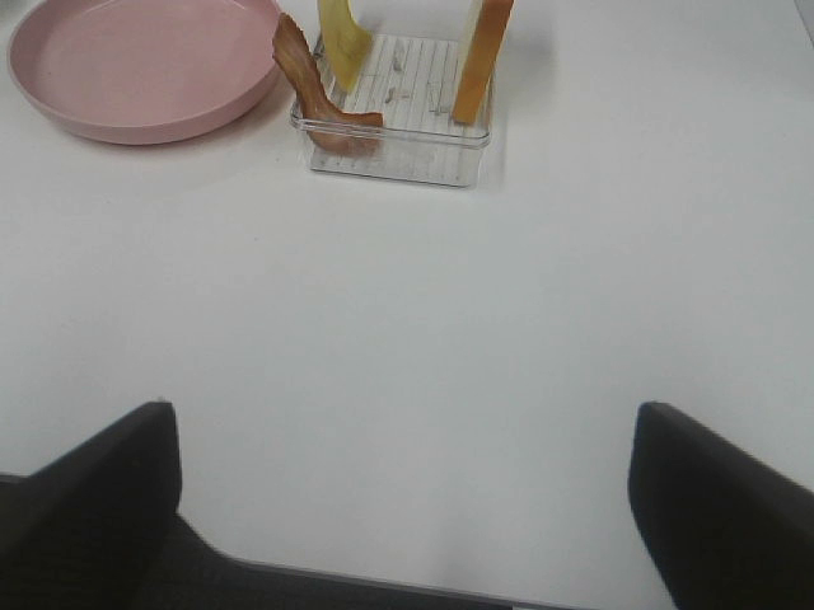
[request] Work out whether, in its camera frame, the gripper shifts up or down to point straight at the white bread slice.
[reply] It's up.
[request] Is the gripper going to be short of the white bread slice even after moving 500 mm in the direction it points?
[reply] no
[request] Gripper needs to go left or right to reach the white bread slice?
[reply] Should be right.
